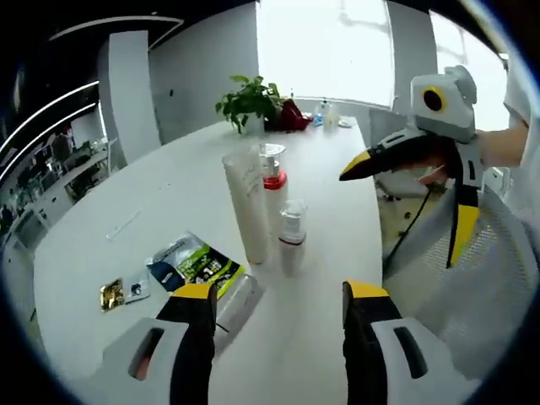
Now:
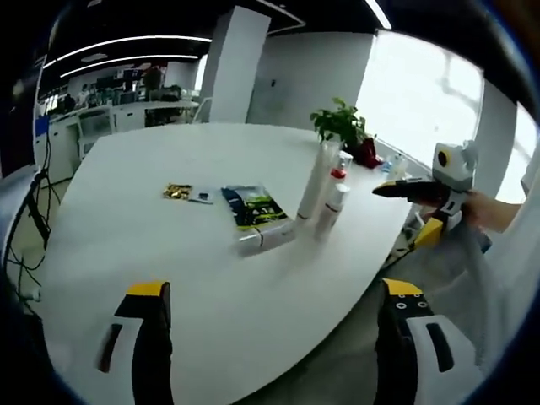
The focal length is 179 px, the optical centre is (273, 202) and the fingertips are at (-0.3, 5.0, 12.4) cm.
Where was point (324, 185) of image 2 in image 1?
[261, 207]
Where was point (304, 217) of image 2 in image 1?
[258, 262]
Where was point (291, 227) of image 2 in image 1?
[250, 286]
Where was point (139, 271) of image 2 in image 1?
out of view
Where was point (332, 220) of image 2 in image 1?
[299, 249]
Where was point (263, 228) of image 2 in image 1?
[218, 306]
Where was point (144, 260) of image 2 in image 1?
out of view
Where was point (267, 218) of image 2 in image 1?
[217, 282]
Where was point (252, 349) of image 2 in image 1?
out of view
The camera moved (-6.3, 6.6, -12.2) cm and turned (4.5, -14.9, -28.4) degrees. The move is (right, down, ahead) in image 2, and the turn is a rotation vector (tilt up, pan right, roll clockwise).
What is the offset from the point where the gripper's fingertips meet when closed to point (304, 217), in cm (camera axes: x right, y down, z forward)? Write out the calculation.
In image 1: (258, 262)
Lens distortion: small
With the camera's turn undone = (258, 262) rotated by (-4.5, 14.9, 28.4) degrees = (272, 274)
Parallax in y = 274 - 217 = 57 px
Pixels from centre = 274 - 202 = 72 px
Depth = (focal length · move down - pixels from centre · move ahead) / parallax = (179 · 6.6 - 72 · (-12.2)) / 57 = (1181.4 - (-878.4)) / 57 = 2059.8 / 57 = 36.1 cm
Right of the camera = (x - centre x) · depth / focal length = (304 - 273) · 36.1 / 179 = 6.3 cm
Down from the camera = (y - centre y) · depth / focal length = (217 - 202) · 36.1 / 179 = 3.0 cm
Offset = (right, down, depth) - fingertips = (6.3, 3.0, 36.1) - (-0.3, 5.0, 12.4) = (6.6, -2.0, 23.7) cm
Between the fingers? no
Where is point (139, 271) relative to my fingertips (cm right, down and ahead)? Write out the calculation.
In image 1: out of view, so can't triangulate
Estimated depth ≈ 19.8 cm
Right of the camera ≈ -20.1 cm
Down from the camera ≈ 10.3 cm
Offset = (right, down, depth) - fingertips = (-20.1, 10.3, 19.8) - (-0.3, 5.0, 12.4) = (-19.8, 5.3, 7.4) cm
Between the fingers? no
